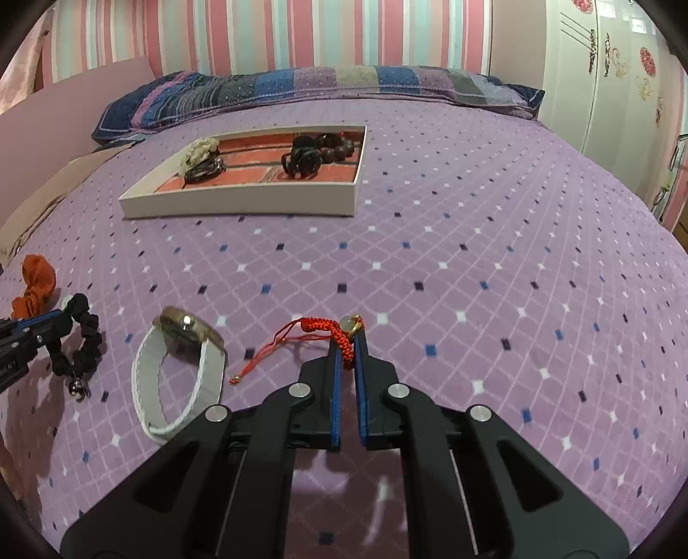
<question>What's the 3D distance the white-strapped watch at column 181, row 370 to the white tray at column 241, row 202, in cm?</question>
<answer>approx. 17.9 cm</answer>
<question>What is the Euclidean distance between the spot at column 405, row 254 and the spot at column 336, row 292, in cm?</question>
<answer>approx. 6.8 cm</answer>
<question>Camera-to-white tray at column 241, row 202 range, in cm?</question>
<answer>approx. 25.4 cm</answer>
